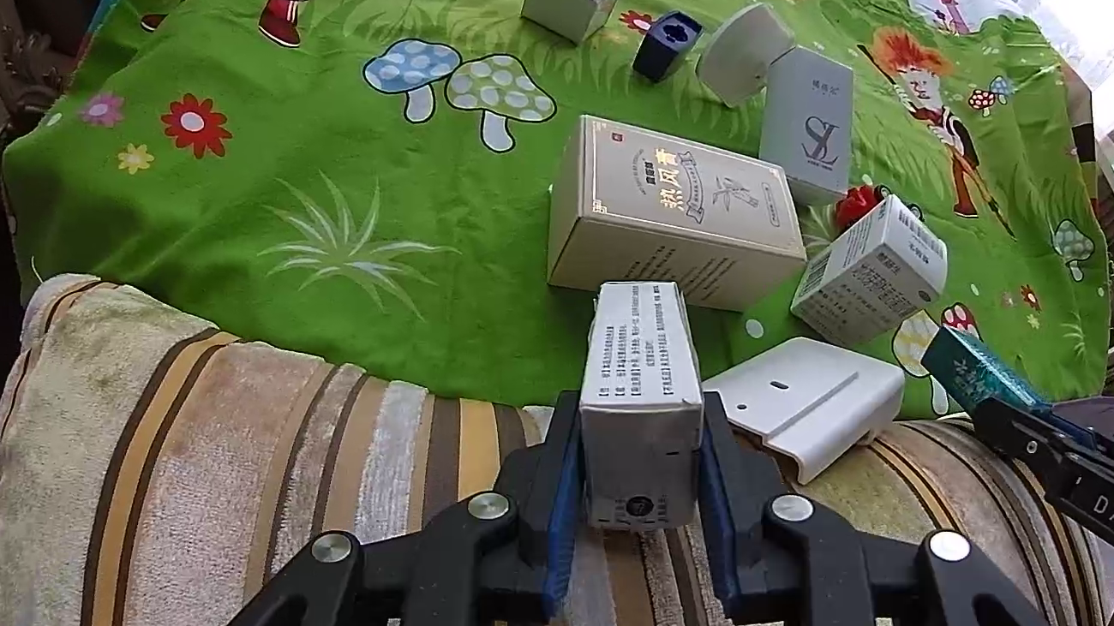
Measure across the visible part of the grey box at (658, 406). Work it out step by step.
Physical size: about 2.4 cm
Endpoints: (579, 406), (703, 406)
Size in the image = 703 - 579 = 124 px
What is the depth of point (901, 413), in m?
0.255
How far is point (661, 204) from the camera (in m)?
0.191
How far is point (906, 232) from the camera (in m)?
0.212
